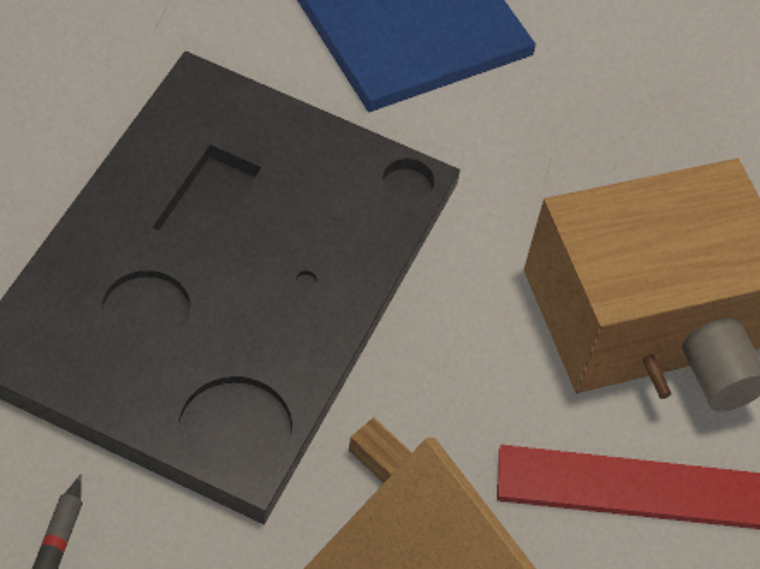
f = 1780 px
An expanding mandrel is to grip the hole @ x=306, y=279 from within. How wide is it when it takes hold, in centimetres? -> approx. 1.0cm
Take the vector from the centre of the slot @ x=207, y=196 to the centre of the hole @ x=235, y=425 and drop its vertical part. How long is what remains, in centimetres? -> approx. 13.1cm
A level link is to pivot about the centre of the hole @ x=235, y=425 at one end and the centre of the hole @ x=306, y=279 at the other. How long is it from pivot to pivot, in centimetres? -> approx. 8.8cm
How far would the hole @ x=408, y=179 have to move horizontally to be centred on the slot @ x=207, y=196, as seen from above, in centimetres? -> approx. 10.4cm
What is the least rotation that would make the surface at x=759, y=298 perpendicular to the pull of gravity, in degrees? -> approx. 89°
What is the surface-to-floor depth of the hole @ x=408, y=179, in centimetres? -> approx. 0.9cm
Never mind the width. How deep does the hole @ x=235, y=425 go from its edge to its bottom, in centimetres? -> approx. 0.6cm
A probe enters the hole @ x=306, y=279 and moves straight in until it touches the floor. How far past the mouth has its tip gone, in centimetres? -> approx. 0.4cm
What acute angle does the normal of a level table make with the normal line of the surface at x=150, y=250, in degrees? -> approx. 0°
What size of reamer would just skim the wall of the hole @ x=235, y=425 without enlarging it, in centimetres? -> approx. 5.2cm
